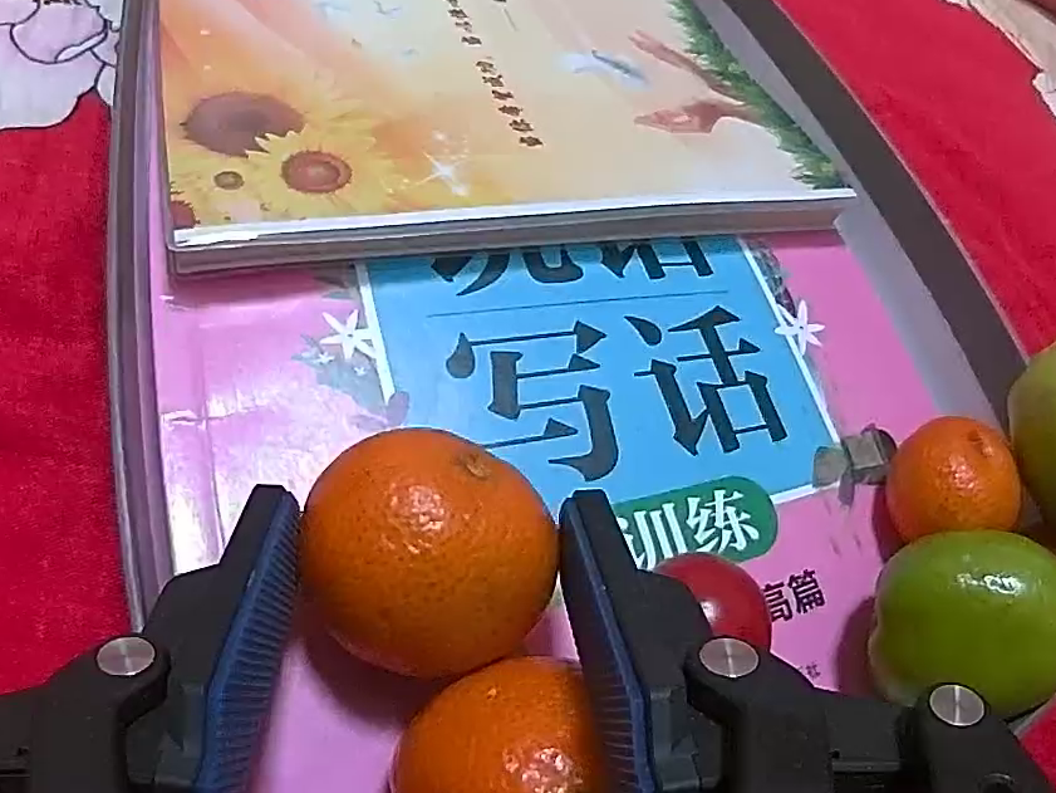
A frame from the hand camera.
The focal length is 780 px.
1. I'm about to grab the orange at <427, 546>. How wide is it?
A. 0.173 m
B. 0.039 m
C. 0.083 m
B
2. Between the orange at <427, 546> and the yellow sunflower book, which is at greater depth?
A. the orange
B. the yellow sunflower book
B
